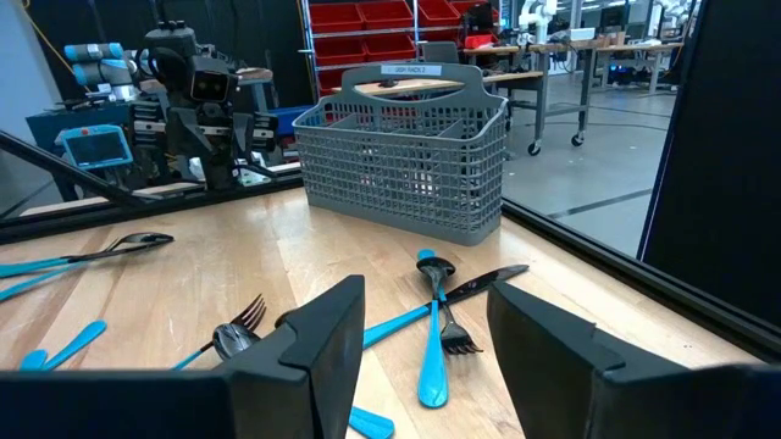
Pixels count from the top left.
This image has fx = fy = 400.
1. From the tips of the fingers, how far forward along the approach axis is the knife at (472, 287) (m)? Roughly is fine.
Roughly 0.25 m ahead of the tips.
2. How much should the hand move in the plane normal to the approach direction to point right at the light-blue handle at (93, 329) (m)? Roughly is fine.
You'd move 0.30 m left and 0.18 m down.
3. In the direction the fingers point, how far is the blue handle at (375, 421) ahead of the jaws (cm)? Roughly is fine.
Estimated 10 cm.
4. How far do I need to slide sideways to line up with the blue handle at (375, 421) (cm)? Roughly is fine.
About 2 cm left.
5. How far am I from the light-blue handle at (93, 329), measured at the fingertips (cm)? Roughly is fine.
roughly 42 cm
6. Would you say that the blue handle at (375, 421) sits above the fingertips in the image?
No.
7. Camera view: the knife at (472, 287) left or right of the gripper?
That's right.
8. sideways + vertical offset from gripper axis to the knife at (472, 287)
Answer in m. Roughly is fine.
Move 0.07 m right and 0.14 m down.
